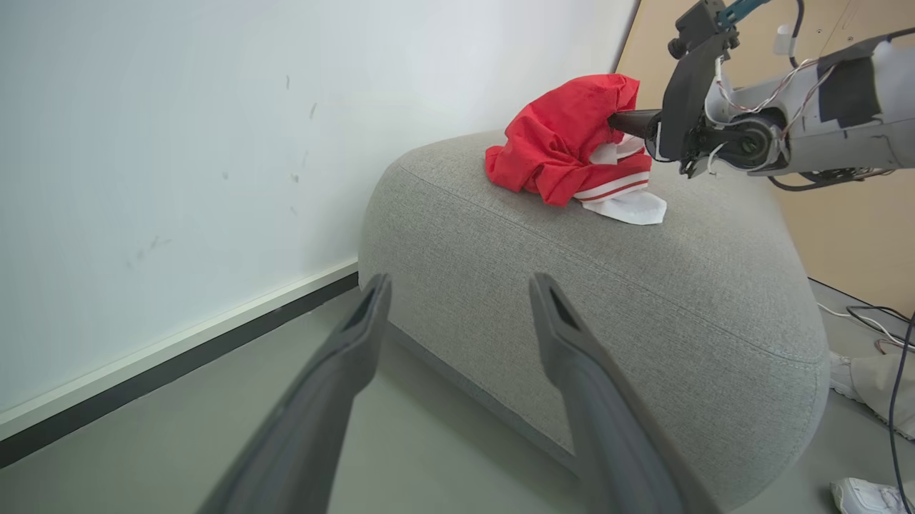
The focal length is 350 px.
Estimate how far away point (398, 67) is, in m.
0.544
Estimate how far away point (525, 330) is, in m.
0.375
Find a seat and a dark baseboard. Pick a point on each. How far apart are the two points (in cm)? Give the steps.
Seat: pixel (629, 285), depth ≈ 32.8 cm
Dark baseboard: pixel (181, 361), depth ≈ 46.9 cm
Gap across the image ≈ 56.3 cm
Depth gap = 46.9 − 32.8 = 14.1 cm
Distance = √(gap across the image² + depth gap²) = √(56.3² + 14.1²) = 58.0 cm
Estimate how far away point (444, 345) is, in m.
0.453
